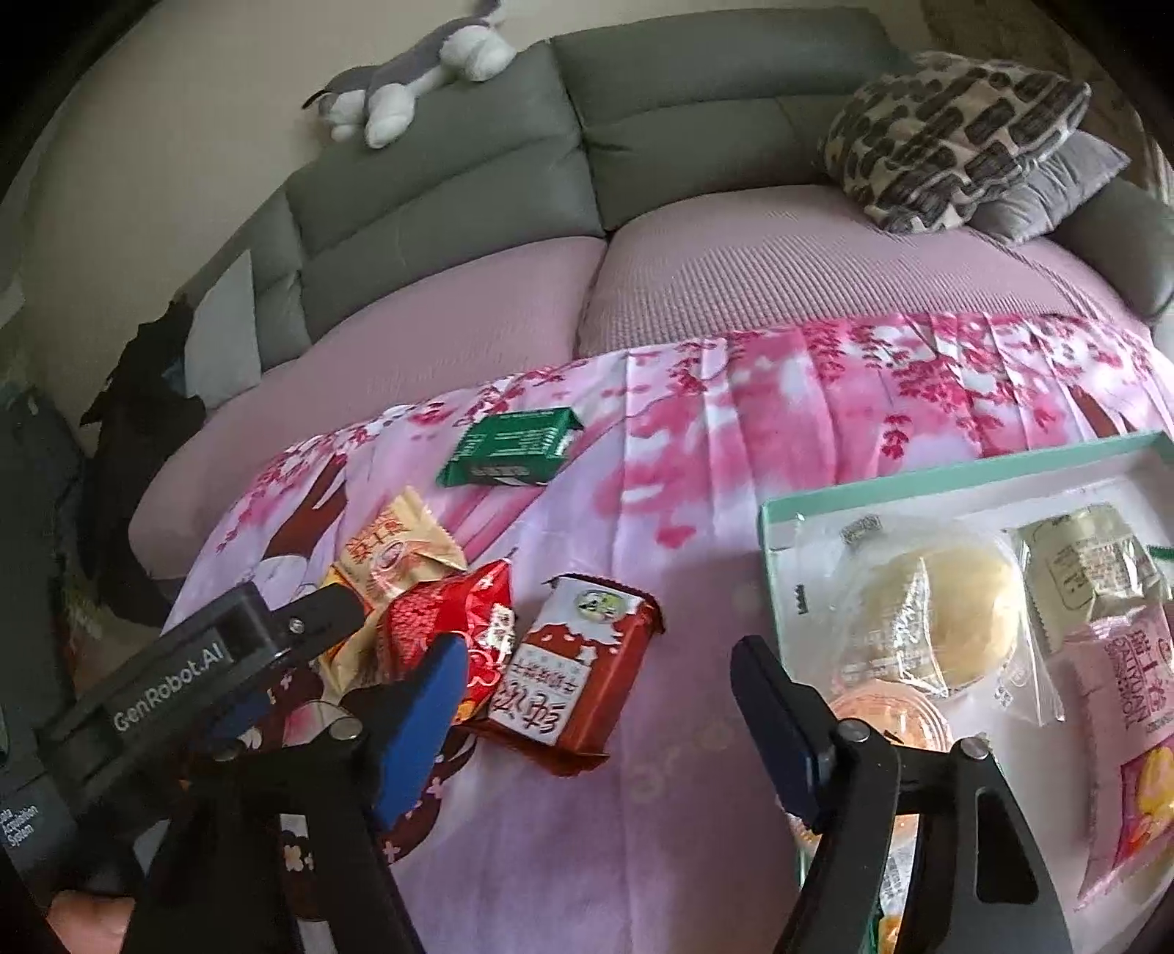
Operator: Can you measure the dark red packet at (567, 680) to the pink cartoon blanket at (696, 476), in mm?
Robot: Roughly 117 mm.
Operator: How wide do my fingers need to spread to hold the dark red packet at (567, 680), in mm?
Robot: Roughly 44 mm.
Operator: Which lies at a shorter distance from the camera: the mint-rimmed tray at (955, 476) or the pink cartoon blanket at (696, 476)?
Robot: The mint-rimmed tray.
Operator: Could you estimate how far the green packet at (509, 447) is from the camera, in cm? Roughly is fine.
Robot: Roughly 24 cm.
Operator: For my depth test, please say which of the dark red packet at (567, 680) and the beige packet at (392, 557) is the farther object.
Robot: The beige packet.
